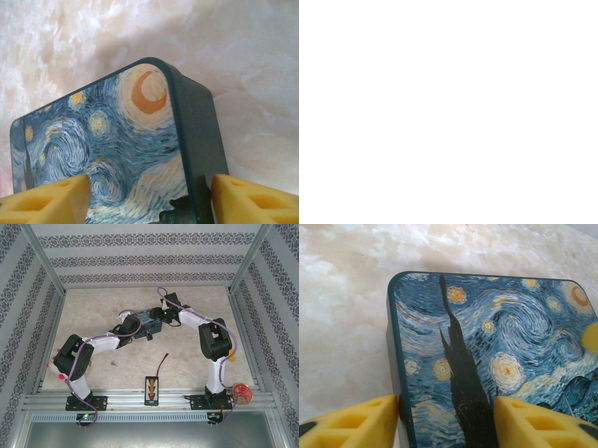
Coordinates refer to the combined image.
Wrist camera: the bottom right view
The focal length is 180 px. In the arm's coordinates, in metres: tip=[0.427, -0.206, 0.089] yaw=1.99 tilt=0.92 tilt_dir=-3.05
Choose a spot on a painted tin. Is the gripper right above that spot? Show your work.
Painted tin: at (495, 331)
Going straight down, the gripper lands at: (446, 404)
Gap right in the picture: about 0.029 m
Gap up in the picture: about 0.044 m
Picture right, in the arm's axes = (cos(yaw), sin(yaw)) = (cos(1.99), sin(1.99)) = (-0.407, 0.913)
Picture up, in the arm's axes = (-sin(yaw), cos(yaw)) = (-0.913, -0.407)
Move = gap right * picture right + gap up * picture up = 0.029 * (-0.407, 0.913) + 0.044 * (-0.913, -0.407) = (-0.052, 0.009) m
Target = tip + move = (0.427, -0.206) + (-0.052, 0.009) = (0.375, -0.197) m
Length of the move = sqrt((-0.052)^2 + 0.009^2) = 0.053 m
Lined up (within 0.02 m)? 0.053 >= 0.02, so no
